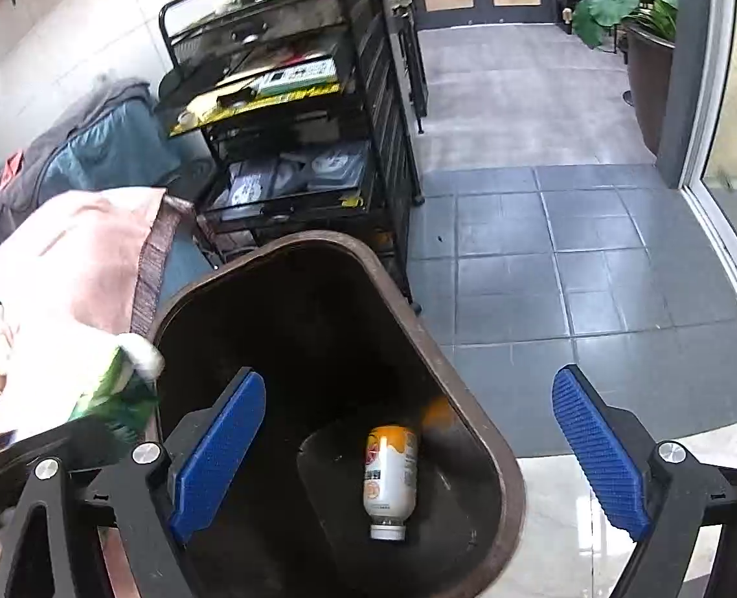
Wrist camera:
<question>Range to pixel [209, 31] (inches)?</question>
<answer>Approximately 22.2in.</answer>
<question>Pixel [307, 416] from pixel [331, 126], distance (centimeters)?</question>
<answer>Approximately 54.0cm.</answer>
